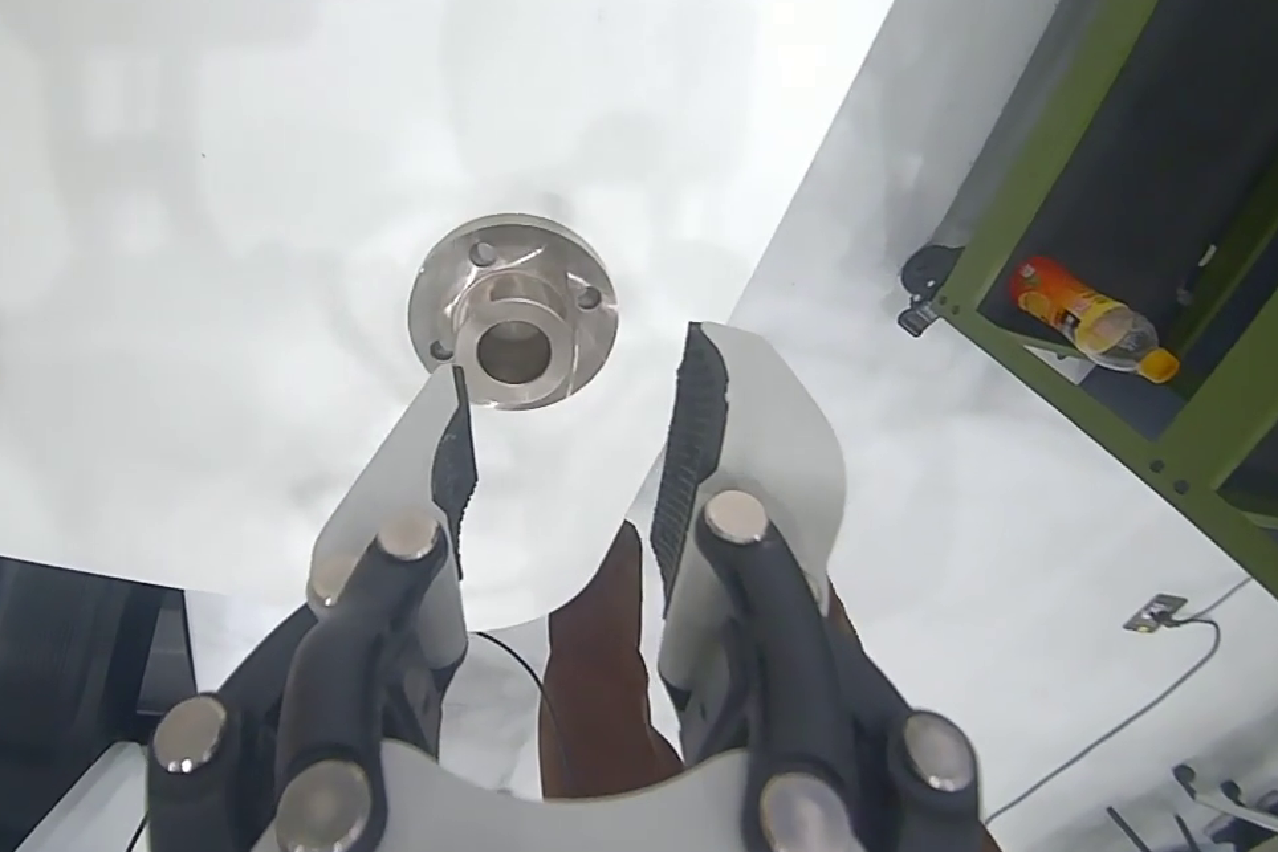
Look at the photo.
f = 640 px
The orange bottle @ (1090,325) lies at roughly 67 cm from the camera.
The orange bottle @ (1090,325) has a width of 7 cm.
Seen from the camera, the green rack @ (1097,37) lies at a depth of 62 cm.
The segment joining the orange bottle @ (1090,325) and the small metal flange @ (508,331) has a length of 77 cm.
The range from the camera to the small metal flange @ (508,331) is 16 cm.
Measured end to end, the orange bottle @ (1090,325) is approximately 20 cm.
